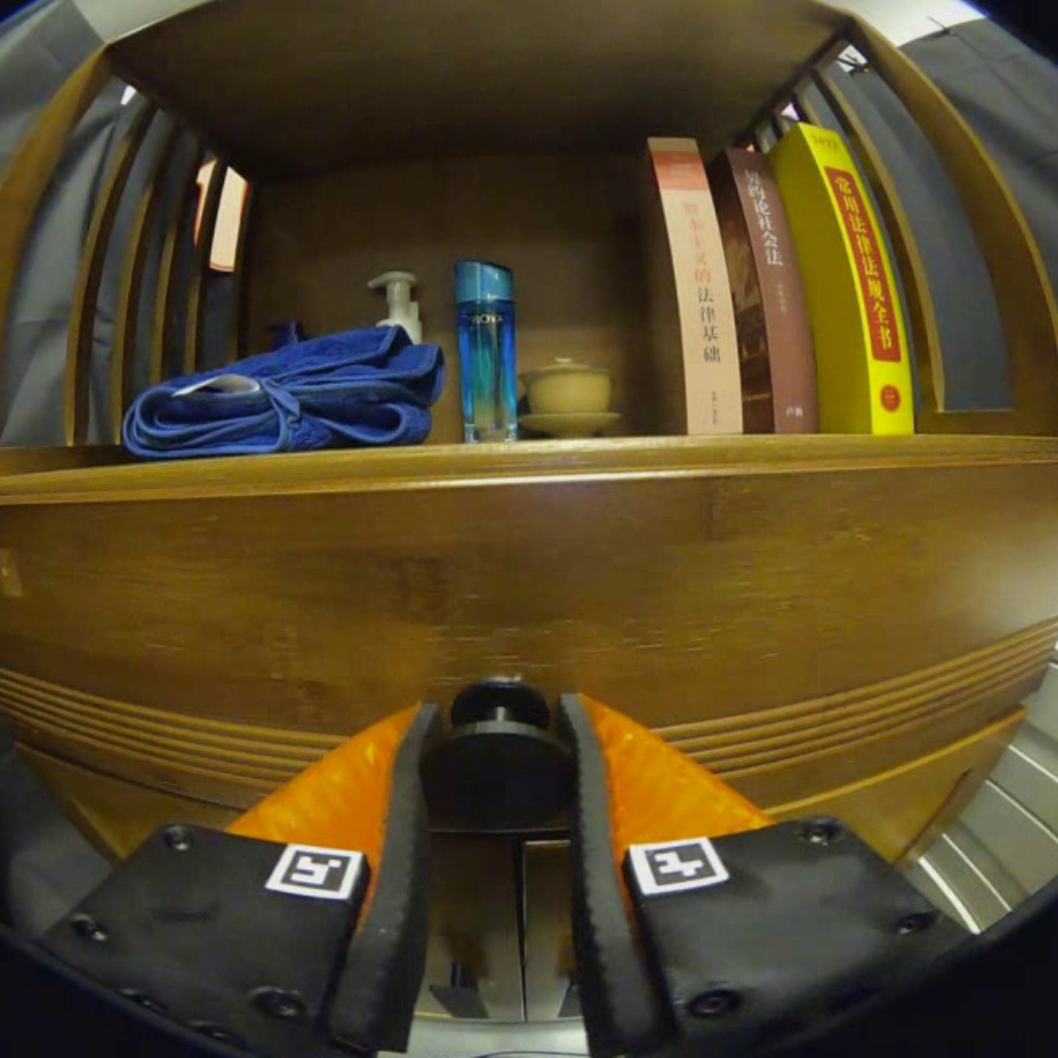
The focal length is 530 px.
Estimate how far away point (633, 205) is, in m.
0.484
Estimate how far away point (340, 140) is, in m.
0.433
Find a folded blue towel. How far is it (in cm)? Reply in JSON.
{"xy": [286, 395], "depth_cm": 26.0}
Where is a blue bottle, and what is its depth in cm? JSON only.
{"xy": [485, 346], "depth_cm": 45.5}
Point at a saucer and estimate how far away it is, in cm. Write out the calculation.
Location: (571, 423)
Edges: (519, 425), (613, 423)
Apparent size = sqrt((613 - 519)^2 + (425 - 423)^2) = 94 px
Actual size: about 8.2 cm
Depth = focal length * actual size / apparent size = 530 * 8.2 / 94 = 46.2 cm
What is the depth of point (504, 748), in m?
0.119
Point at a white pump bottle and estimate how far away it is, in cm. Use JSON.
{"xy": [398, 303], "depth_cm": 47.5}
